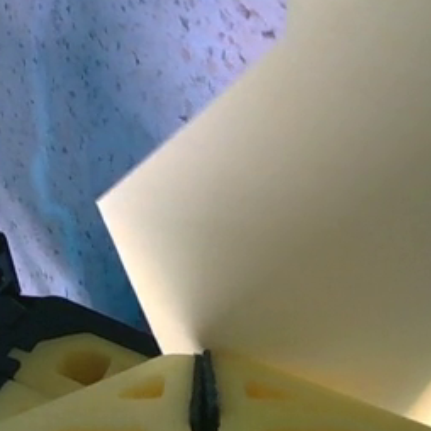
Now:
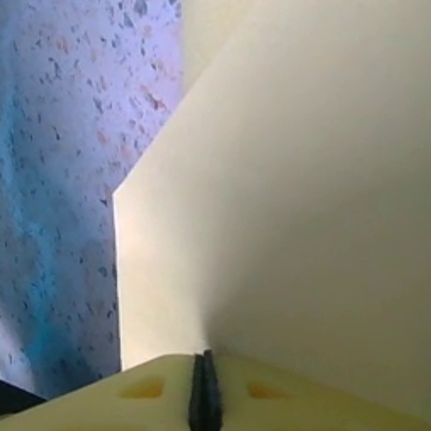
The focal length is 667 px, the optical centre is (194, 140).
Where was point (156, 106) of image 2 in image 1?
[249, 15]
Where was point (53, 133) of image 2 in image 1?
[132, 58]
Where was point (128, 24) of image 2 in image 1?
out of view
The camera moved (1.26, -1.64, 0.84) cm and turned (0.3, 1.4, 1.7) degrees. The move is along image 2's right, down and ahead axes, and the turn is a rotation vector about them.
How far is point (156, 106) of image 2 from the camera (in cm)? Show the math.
In image 1: (249, 15)
Lens distortion: small
Corrected for the turn = (249, 15) rotated by (-0.3, -1.4, -1.7) degrees = (229, 17)
Disparity in y = 17 - 106 = -89 px
Pixels from centre = 17 - 140 = -123 px
Depth = (focal length × move down - pixels from centre × move ahead) / disparity = (667 × (-1.64) - (-123) × 0.84) / (-89) = (-1093.88 - (-103.32)) / (-89) = -990.56 / (-89) = 11.1 cm
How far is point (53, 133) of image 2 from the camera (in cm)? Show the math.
In image 1: (132, 58)
Lens distortion: small
Corrected for the turn = (132, 58) rotated by (-0.3, -1.4, -1.7) degrees = (113, 63)
Disparity in y = 63 - 133 = -70 px
Pixels from centre = 63 - 140 = -77 px
Depth = (focal length × move down - pixels from centre × move ahead) / disparity = (667 × (-1.64) - (-77) × 0.84) / (-70) = (-1093.88 - (-64.68)) / (-70) = -1029.2 / (-70) = 14.7 cm
